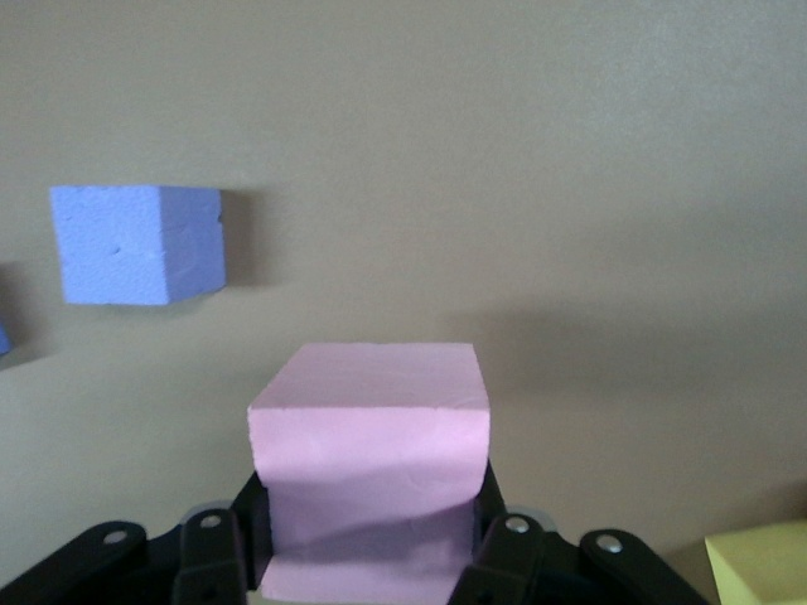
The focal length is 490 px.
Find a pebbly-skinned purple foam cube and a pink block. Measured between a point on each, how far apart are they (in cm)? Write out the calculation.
Pebbly-skinned purple foam cube: pixel (139, 245), depth: about 23.6 cm
Pink block: pixel (368, 434), depth: about 12.5 cm
Gap across the image: about 13.6 cm
Depth gap = 23.6 - 12.5 = 11.1 cm
Distance = sqrt(gap across the image^2 + depth gap^2) = sqrt(13.6^2 + 11.1^2) = 17.6 cm
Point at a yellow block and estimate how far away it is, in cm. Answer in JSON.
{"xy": [758, 564], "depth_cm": 26.3}
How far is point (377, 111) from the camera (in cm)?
26.9
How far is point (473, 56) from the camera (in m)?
0.26
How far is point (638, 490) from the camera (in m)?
0.29
